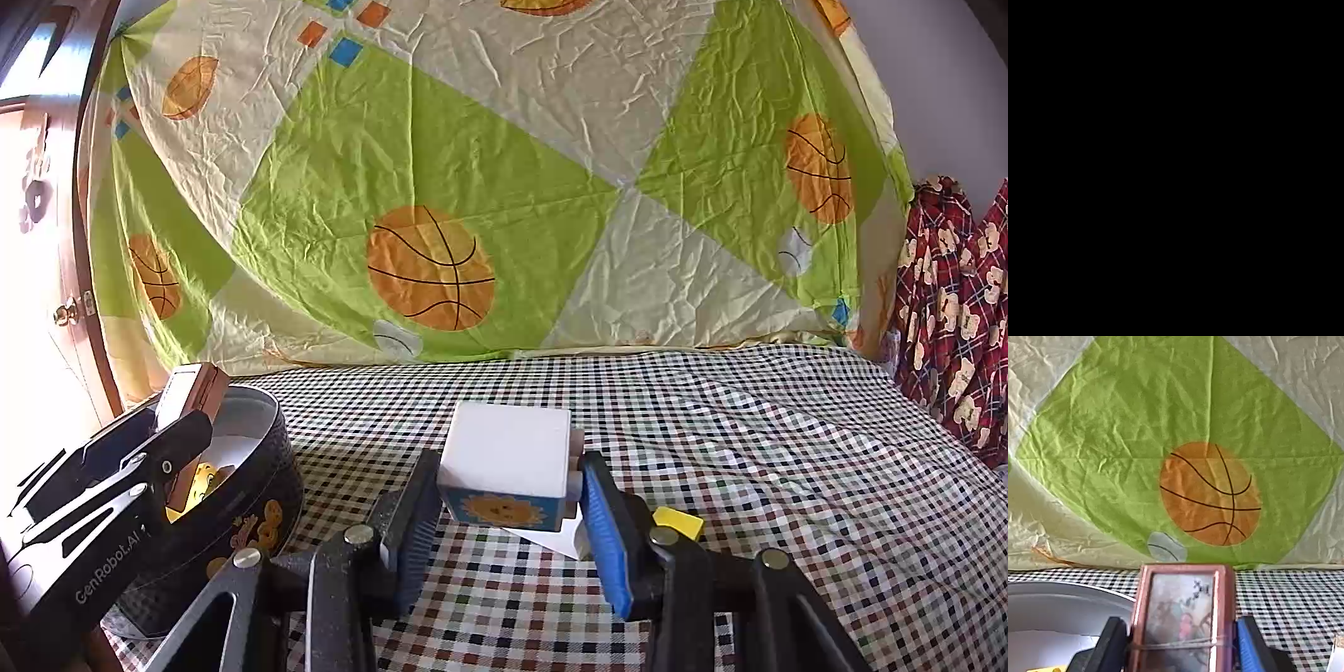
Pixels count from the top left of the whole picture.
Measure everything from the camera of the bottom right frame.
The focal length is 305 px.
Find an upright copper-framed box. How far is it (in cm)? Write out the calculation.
Pixel: (1178, 647)
Edges: (1131, 638), (1233, 653)
Size in pixels = sqrt((1233 - 1131)**2 + (653 - 638)**2) = 103 px
Physical size ~ 4.0 cm
Distance = focal length * physical size / size in pixels = 305 * 4.0 / 103 = 11.8 cm
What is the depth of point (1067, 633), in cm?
29.9
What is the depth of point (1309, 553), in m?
0.494
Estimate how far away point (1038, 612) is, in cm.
29.2
